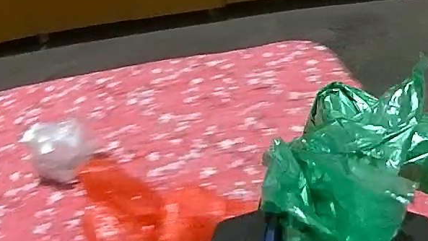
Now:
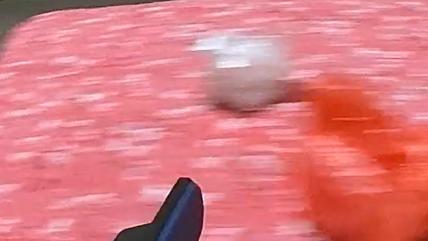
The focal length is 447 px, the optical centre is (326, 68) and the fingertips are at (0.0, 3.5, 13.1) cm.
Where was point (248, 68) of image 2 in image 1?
[60, 152]
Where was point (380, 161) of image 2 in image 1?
[138, 220]
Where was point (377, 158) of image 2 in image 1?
[135, 218]
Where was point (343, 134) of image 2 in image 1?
[108, 204]
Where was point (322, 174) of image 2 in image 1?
[98, 235]
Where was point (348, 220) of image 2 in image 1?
out of view
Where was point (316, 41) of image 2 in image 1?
[129, 112]
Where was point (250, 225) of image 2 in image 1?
out of view
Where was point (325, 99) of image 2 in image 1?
[90, 180]
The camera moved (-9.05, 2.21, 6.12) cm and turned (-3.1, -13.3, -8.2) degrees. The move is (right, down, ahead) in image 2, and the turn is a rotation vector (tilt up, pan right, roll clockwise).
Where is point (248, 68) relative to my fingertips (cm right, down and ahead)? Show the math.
Match in image 1: (60, 152)
Lens distortion: too large to triangulate
Estimated depth ≈ 28.5 cm
Right of the camera = (x − centre x) × depth / focal length = (248 − 326) × 28.5 / 447 = -5.0 cm
Down from the camera = (y − centre y) × depth / focal length = (68 − 68) × 28.5 / 447 = 0.0 cm
Offset = (right, down, depth) − fingertips = (-5.0, 0.0, 28.5) − (0.0, 3.5, 13.1) = (-5.0, -3.5, 15.4) cm
If I closed now, would that point be between the fingertips? no
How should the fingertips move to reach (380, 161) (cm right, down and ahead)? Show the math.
Match in image 1: (138, 220)
Lens distortion: too large to triangulate
Estimated depth ≈ 19.7 cm
Right of the camera = (x − centre x) × depth / focal length = (380 − 326) × 19.7 / 447 = 2.4 cm
Down from the camera = (y − centre y) × depth / focal length = (161 − 68) × 19.7 / 447 = 4.1 cm
Offset = (right, down, depth) − fingertips = (2.4, 4.1, 19.7) − (0.0, 3.5, 13.1) = (2.4, 0.6, 6.6) cm
If I closed now, would that point be between the fingertips? no
